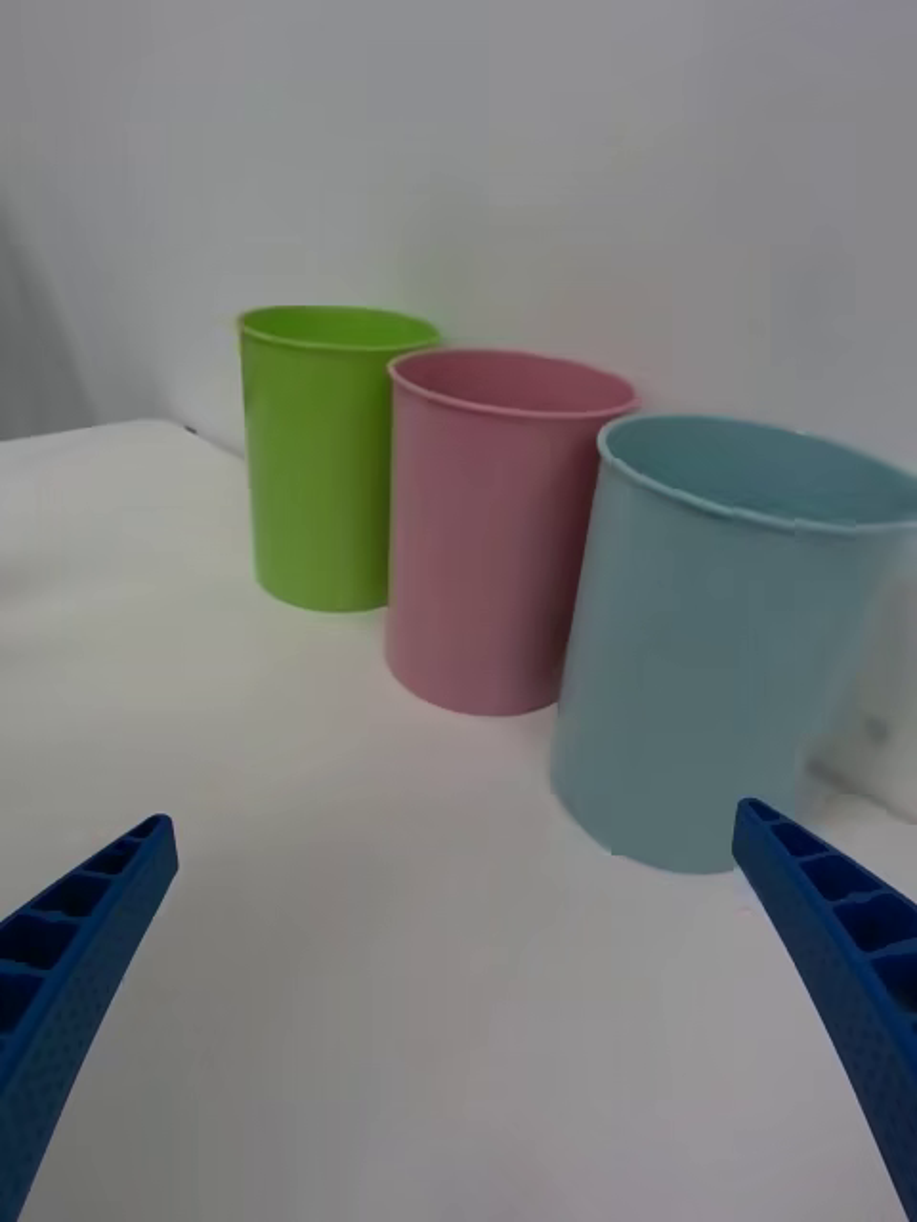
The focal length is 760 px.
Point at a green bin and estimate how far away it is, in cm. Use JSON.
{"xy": [321, 459], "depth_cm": 56.7}
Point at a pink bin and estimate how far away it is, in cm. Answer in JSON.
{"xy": [493, 554], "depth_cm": 47.2}
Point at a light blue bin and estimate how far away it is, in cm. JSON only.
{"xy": [717, 659], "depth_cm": 35.8}
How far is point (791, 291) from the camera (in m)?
0.437
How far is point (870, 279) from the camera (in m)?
0.408
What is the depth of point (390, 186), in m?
0.624
